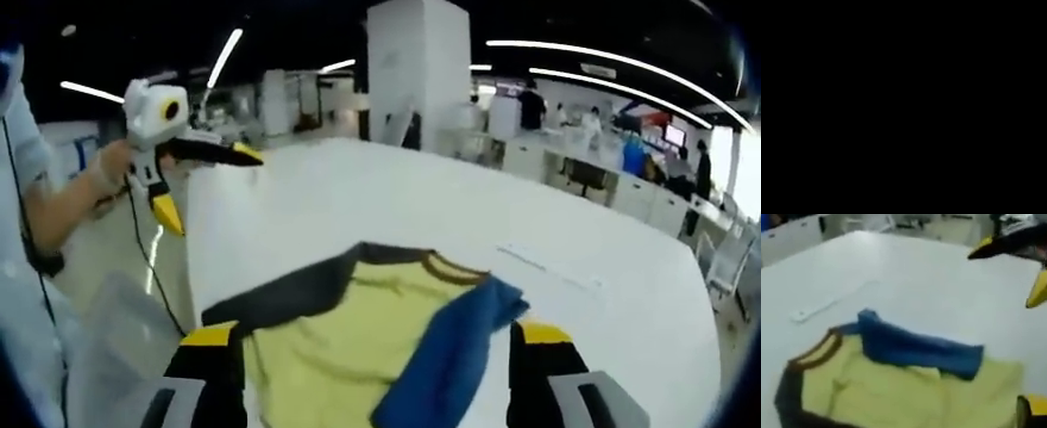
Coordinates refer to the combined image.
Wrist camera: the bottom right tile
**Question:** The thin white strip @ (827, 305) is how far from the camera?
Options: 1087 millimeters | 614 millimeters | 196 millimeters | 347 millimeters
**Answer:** 614 millimeters

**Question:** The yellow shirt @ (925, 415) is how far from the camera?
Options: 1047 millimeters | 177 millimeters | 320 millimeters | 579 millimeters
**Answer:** 320 millimeters

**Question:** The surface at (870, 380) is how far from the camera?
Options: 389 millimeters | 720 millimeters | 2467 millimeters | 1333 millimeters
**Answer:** 389 millimeters

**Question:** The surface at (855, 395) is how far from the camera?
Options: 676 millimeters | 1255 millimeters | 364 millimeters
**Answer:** 364 millimeters

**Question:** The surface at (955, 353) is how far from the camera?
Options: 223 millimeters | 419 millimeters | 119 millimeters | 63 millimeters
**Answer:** 419 millimeters

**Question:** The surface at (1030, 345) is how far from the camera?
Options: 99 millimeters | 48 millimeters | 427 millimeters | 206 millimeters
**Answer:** 427 millimeters

